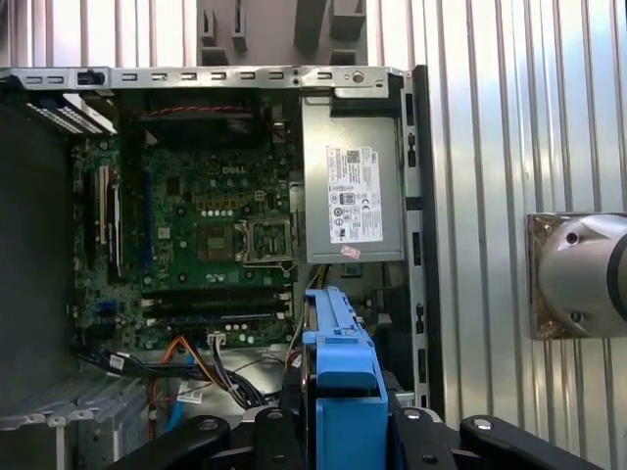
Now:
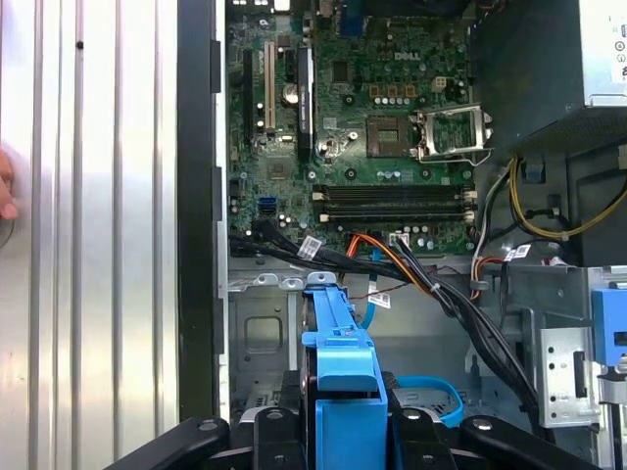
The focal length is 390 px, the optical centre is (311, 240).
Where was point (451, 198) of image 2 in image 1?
[270, 297]
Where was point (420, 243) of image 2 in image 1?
[242, 338]
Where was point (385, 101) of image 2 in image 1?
[210, 213]
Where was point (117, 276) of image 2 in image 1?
out of view
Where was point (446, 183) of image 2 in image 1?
[268, 283]
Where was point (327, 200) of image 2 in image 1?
[158, 304]
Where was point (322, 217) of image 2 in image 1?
[149, 322]
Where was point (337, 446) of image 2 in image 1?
moved
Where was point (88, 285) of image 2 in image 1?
out of view
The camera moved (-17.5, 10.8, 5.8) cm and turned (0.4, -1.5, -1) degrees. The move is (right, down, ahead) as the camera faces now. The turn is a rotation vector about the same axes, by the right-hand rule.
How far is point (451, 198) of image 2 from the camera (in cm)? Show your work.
In image 1: (270, 297)
Lens distortion: small
Corrected for the turn = (270, 297) rotated by (-0.4, 1.5, 1) degrees = (279, 299)
Shift in x = 279 - 451 = -172 px
Pixels from centre = 279 - 311 = -32 px
Depth = (focal length * move right - pixels from centre * move ahead) / shift = (390 * (-17.5) - (-32) * 5.8) / (-172) = (-6825 - (-185.6)) / (-172) = -6639.4 / (-172) = 38.6 cm
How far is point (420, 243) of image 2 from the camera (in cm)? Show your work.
In image 1: (242, 338)
Lens distortion: small
Corrected for the turn = (242, 338) rotated by (-0.4, 1.5, 1) degrees = (251, 339)
Shift in x = 251 - 420 = -169 px
Pixels from centre = 251 - 311 = -60 px
Depth = (focal length * move right - pixels from centre * move ahead) / shift = (390 * (-17.5) - (-60) * 5.8) / (-169) = (-6825 - (-348)) / (-169) = -6477 / (-169) = 38.3 cm
